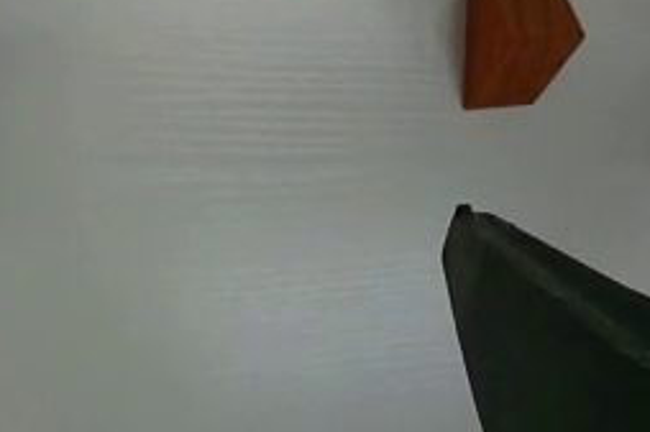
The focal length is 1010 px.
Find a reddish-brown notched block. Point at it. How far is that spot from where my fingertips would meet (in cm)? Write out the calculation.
Where the fingertips would meet: pixel (143, 231), depth ≈ 14.9 cm
Reddish-brown notched block: pixel (523, 34), depth ≈ 33.2 cm
Forward = object depth − fingertip depth = 33.2 − 14.9 = 18.3 cm
Right of the fingertips ≈ 11.8 cm
Down from the fingertips ≈ -4.2 cm
Distance = √(forward² + right² + down²) = √(18.3² + 11.8² + (-4.2)²) = 22.2 cm
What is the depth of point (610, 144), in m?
0.379
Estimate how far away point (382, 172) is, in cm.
35.9
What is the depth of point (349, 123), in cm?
35.2
